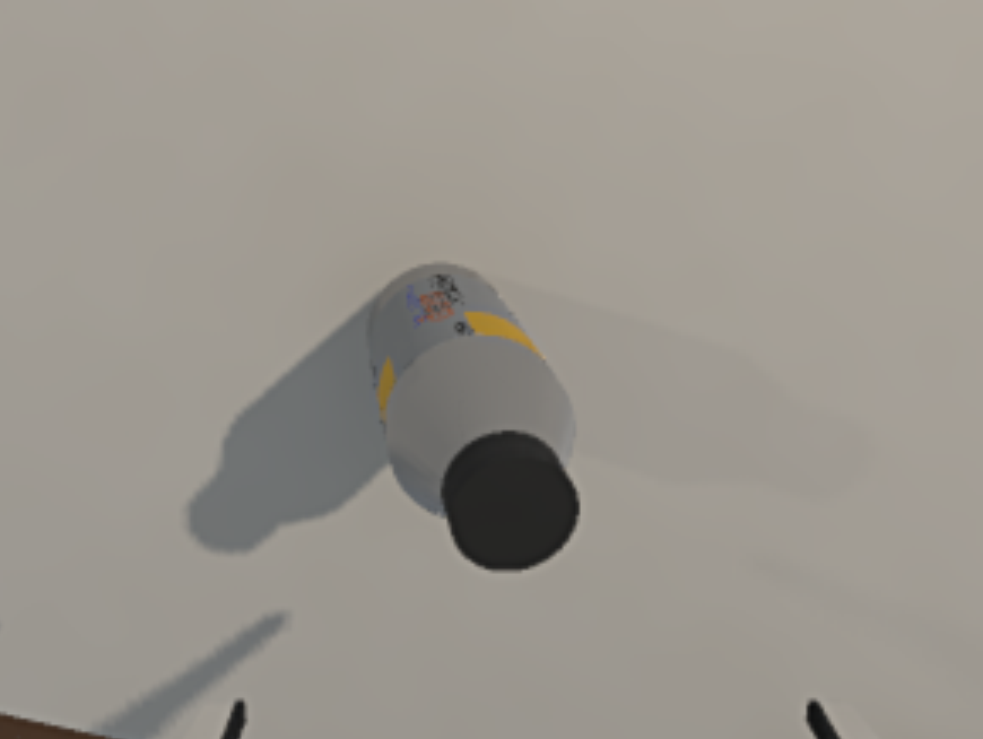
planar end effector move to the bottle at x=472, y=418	left 9 millimeters / up 33 millimeters
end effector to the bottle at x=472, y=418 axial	60 millimeters
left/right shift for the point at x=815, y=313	right 123 millimeters
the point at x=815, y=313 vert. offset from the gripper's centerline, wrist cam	up 25 millimeters
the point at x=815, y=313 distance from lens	324 millimeters
